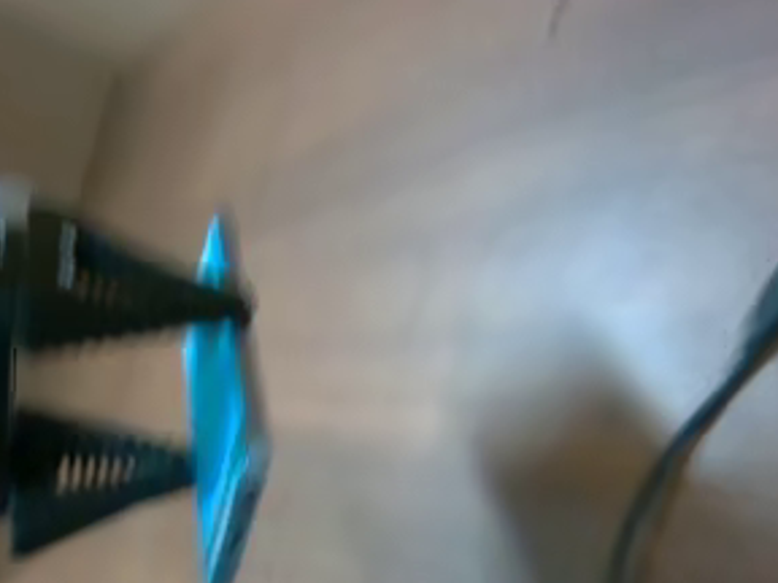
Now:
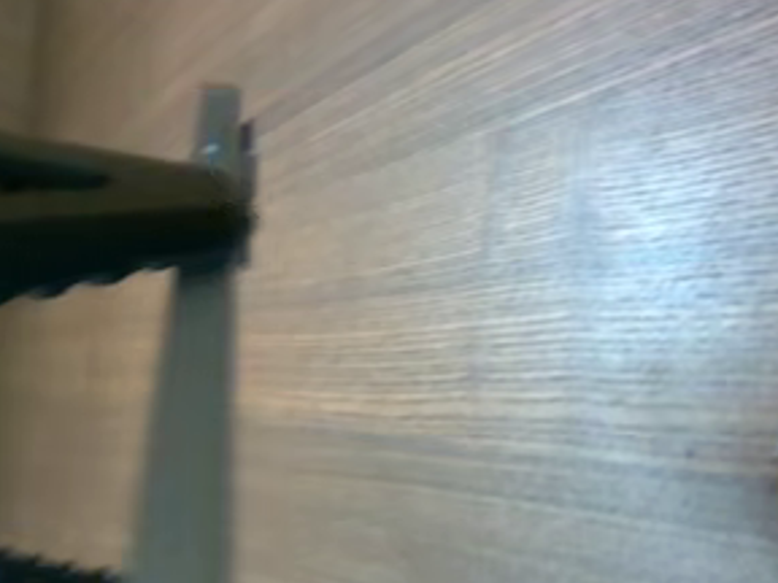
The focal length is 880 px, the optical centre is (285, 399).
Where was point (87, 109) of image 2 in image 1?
[141, 176]
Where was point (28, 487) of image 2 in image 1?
hidden
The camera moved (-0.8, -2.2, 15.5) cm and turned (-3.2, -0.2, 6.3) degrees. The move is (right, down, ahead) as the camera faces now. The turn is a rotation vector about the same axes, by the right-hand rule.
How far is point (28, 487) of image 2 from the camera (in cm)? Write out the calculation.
Match in image 1: hidden, so can't triangulate
Estimated depth ≈ 69.1 cm
